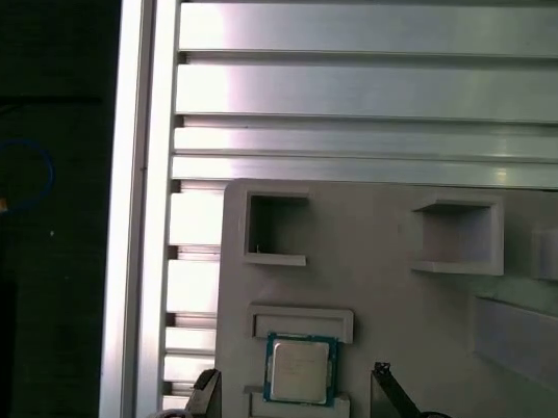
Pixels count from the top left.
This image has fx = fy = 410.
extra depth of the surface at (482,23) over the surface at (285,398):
0.04 m
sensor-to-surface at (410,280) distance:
0.23 m
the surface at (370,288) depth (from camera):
0.23 m
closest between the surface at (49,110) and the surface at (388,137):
the surface at (388,137)
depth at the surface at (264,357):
0.23 m
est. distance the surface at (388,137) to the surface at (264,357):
0.15 m
